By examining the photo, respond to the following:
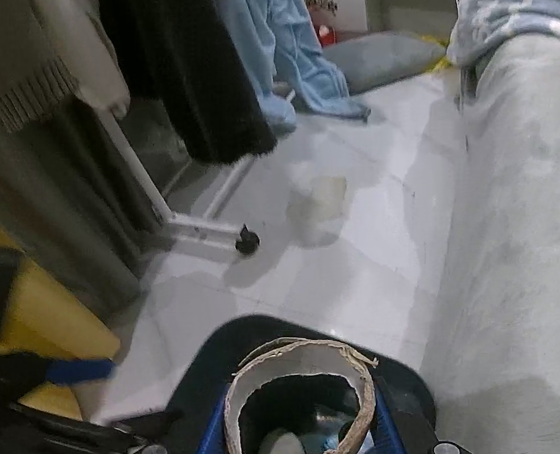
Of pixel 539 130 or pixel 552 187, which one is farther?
pixel 539 130

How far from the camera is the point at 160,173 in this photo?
2.764 ft

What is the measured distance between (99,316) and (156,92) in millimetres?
498

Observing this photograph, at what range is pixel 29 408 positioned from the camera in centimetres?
12.6

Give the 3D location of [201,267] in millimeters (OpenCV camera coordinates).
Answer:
(-169, 84, 735)

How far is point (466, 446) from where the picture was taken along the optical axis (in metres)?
0.13

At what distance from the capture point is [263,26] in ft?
2.59

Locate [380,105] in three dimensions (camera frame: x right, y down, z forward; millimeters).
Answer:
(300, -390, 1014)

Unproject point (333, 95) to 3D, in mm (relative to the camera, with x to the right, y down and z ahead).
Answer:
(159, -421, 1036)

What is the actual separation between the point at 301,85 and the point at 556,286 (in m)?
1.01

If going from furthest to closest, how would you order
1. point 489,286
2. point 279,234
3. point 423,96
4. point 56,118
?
1. point 423,96
2. point 279,234
3. point 56,118
4. point 489,286

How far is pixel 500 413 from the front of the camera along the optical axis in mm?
122

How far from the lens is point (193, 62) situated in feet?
1.20

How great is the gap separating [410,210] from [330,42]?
2.981ft

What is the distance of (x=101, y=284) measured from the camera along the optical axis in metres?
0.64

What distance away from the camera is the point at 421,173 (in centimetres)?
78.3

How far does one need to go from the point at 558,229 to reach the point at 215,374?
12.51 inches

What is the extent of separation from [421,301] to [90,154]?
0.70 m

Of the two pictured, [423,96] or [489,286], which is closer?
[489,286]

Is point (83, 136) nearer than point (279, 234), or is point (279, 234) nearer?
point (83, 136)

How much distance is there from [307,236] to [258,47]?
1.648 feet

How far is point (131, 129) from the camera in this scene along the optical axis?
0.62 metres

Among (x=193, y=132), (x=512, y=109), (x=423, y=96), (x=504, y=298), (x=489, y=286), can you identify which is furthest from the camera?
(x=423, y=96)
